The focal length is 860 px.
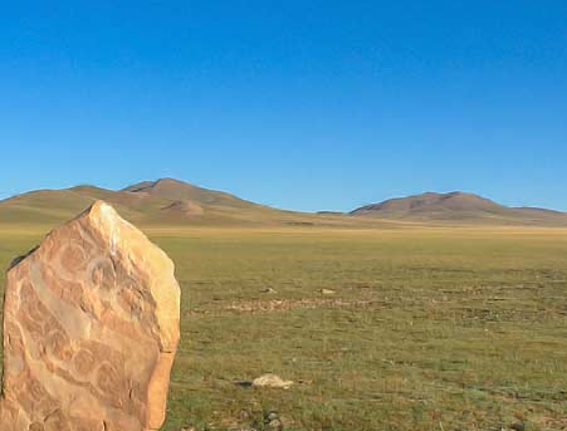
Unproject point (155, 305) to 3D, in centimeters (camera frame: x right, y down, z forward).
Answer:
(-120, 86, 804)

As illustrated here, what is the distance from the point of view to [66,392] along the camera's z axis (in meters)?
8.27

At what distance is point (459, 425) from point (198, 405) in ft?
13.7

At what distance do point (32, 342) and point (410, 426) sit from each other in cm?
629

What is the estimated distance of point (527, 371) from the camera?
55.8ft

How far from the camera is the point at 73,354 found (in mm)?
8293

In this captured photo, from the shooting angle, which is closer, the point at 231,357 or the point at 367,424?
the point at 367,424

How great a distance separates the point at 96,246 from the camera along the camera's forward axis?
27.2ft

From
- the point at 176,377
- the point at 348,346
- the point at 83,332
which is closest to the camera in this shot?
the point at 83,332

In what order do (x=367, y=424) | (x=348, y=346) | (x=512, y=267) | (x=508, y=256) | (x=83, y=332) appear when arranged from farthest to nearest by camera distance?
(x=508, y=256) → (x=512, y=267) → (x=348, y=346) → (x=367, y=424) → (x=83, y=332)

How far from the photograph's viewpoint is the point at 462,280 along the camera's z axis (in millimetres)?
40871

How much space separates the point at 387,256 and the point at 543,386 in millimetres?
48149

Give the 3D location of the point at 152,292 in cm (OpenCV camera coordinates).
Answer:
(-123, 73, 807)

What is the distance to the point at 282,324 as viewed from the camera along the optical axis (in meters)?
24.2

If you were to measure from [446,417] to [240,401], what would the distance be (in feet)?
11.0

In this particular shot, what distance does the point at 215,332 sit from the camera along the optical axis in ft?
74.5

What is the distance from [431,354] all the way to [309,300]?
1250 centimetres

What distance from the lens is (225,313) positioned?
27.1 meters

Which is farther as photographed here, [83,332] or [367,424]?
[367,424]

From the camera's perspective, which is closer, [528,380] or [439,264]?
[528,380]

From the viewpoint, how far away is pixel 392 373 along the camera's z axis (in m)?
16.6

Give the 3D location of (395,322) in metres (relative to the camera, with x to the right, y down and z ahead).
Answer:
(3.24, 3.12, 24.87)

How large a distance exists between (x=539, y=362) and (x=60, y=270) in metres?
12.5
